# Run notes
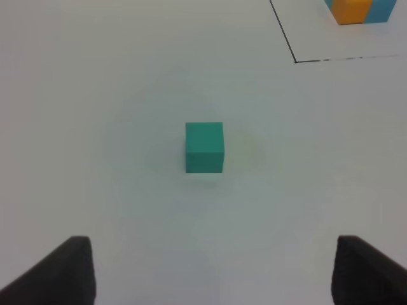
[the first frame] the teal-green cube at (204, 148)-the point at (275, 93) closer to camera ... The teal-green cube at (204, 148).
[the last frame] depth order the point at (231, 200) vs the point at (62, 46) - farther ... The point at (62, 46).
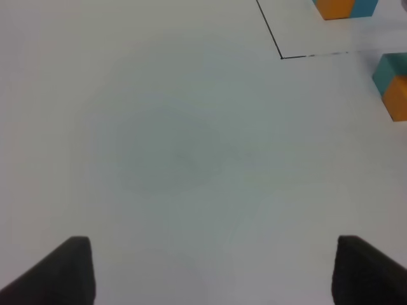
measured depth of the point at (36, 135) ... 45.4 centimetres.
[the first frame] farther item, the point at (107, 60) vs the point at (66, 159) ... The point at (107, 60).
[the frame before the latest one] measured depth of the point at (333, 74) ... 51.9 centimetres.
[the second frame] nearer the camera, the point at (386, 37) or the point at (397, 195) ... The point at (397, 195).
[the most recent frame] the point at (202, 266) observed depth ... 36.2 centimetres.
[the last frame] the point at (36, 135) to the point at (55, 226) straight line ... 12.6 centimetres.
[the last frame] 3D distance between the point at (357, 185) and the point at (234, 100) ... 17.5 centimetres.
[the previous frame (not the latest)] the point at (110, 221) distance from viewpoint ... 39.0 centimetres.
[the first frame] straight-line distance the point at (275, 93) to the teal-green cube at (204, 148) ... 15.3 centimetres.
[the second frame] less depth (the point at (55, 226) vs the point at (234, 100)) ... The point at (55, 226).
